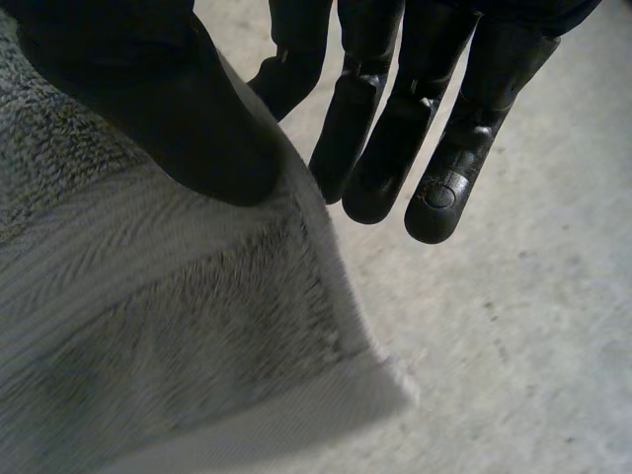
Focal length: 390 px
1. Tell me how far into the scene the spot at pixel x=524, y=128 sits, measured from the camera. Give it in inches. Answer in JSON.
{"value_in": 29.7}
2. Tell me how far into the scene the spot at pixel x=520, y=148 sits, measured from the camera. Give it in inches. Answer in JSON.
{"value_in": 29.1}
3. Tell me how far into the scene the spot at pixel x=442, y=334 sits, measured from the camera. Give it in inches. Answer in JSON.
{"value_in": 23.8}
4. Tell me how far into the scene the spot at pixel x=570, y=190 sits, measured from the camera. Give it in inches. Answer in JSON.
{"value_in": 29.1}
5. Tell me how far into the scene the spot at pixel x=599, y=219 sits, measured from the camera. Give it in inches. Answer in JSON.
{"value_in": 29.0}
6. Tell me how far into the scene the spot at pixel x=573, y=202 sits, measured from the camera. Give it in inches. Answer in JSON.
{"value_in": 28.9}
